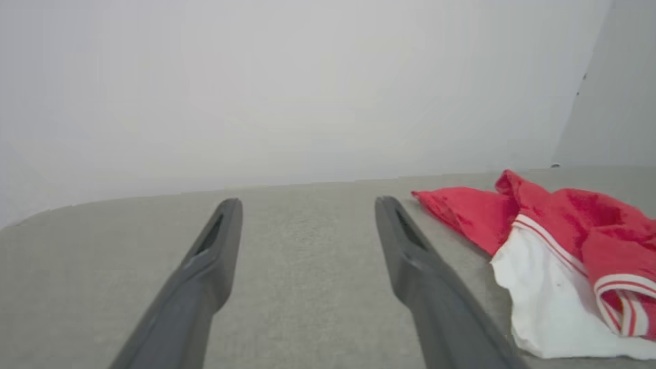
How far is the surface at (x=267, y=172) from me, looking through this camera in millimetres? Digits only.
607
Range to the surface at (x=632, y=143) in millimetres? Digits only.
840
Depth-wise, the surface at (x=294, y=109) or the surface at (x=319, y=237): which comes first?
surface at (x=319, y=237)
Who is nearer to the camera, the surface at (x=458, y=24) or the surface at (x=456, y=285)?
surface at (x=456, y=285)
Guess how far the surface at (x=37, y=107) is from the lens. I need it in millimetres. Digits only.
465
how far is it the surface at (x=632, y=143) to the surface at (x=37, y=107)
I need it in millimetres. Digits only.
1247
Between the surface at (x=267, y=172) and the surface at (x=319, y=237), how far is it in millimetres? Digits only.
268
